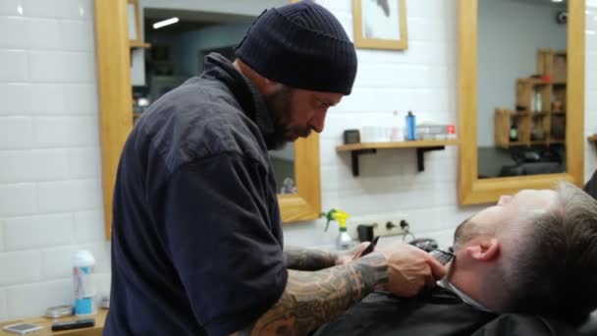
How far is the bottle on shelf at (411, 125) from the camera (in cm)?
268.6
